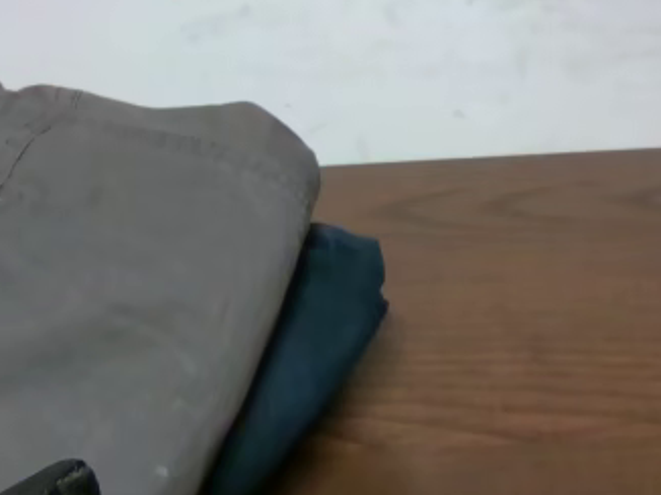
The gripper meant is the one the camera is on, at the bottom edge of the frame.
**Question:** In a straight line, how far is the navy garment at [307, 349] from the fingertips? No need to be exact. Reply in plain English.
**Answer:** approx 18 cm

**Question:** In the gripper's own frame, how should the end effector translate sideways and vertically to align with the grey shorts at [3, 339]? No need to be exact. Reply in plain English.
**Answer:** Go 13 cm to the left and 5 cm down.

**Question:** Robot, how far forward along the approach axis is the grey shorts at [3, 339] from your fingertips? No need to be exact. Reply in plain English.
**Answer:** About 11 cm.

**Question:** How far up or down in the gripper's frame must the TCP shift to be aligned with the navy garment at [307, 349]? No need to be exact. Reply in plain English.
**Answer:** It's 8 cm down in the gripper's frame.

